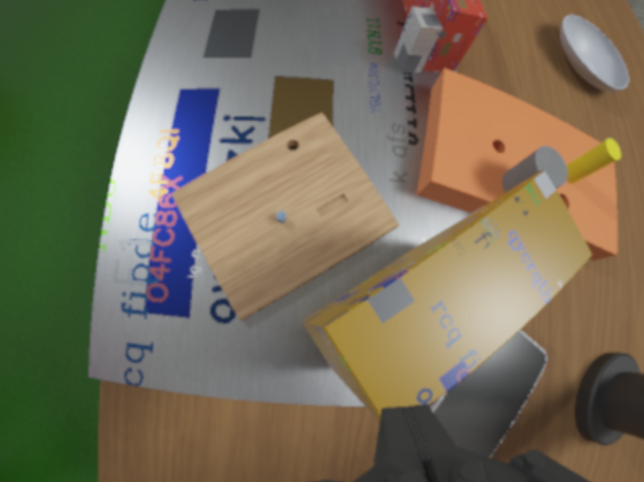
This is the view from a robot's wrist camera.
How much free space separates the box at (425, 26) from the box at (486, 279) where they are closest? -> 6.2 inches
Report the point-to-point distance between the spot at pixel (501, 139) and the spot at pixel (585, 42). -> 11.1 inches
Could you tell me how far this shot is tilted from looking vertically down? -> 13°
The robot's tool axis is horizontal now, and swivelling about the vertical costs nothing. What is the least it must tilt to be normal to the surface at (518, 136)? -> 90°
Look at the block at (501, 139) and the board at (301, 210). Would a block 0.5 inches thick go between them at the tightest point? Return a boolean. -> true
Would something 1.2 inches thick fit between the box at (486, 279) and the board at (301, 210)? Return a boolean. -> false
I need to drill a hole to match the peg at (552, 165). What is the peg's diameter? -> 1.2 inches
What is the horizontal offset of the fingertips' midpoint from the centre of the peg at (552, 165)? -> 7.6 inches
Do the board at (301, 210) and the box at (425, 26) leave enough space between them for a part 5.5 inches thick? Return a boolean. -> false
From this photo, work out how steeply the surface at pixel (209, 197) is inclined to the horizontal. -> 0°
